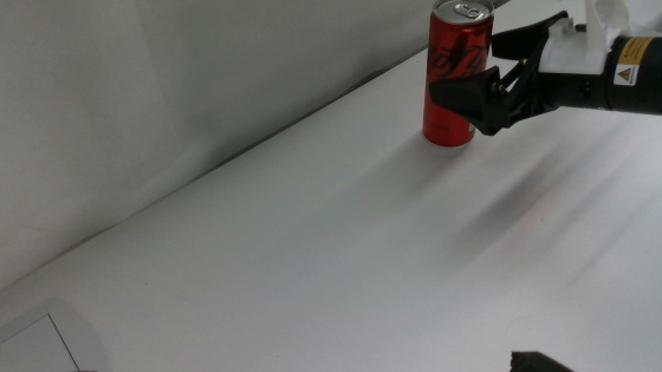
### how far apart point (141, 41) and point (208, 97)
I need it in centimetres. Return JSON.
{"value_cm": 9.2}

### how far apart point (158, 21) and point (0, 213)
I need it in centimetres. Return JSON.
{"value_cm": 19.5}

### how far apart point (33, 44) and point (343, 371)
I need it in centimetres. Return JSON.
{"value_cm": 31.6}

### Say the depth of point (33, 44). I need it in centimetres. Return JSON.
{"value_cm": 36.8}

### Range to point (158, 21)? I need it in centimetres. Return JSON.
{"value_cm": 42.6}

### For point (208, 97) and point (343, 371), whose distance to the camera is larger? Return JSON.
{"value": "point (208, 97)"}

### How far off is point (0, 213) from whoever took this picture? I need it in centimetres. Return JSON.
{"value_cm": 42.2}

